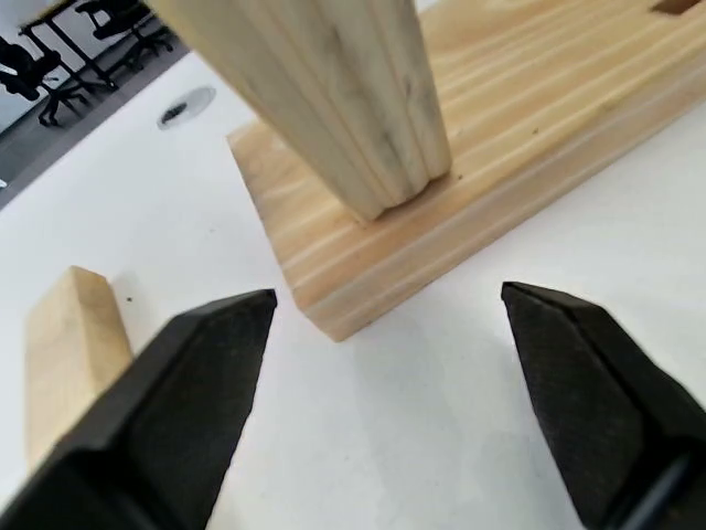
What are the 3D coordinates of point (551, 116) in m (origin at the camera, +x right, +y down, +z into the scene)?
(0.069, -0.064, 0.129)

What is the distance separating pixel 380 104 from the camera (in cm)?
9.4

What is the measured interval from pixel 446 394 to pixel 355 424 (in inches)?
1.38

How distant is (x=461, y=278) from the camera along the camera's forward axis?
0.463 ft

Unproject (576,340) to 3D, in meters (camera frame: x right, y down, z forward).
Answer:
(0.039, 0.011, 0.064)

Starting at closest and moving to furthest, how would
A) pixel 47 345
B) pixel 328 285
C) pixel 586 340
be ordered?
pixel 586 340 → pixel 328 285 → pixel 47 345

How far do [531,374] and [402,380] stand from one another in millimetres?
54

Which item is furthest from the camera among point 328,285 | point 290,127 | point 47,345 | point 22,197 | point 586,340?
point 22,197

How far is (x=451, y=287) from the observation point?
0.461ft

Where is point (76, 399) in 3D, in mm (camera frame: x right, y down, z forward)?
(-130, 52, 147)

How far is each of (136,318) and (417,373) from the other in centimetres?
17.0

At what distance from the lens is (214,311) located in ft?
0.231

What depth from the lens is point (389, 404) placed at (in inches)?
4.86

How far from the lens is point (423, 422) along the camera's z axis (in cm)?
11.7

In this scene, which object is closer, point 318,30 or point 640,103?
point 318,30

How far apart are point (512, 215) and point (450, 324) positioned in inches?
2.03

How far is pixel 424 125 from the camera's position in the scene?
10.7 cm

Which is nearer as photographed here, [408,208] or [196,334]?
[196,334]

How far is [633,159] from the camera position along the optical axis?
0.144 m

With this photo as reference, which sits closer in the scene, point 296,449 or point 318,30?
point 318,30

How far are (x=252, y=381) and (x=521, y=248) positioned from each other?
0.376ft

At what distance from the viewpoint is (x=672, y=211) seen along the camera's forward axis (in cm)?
12.8

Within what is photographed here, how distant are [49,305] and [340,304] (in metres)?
0.194
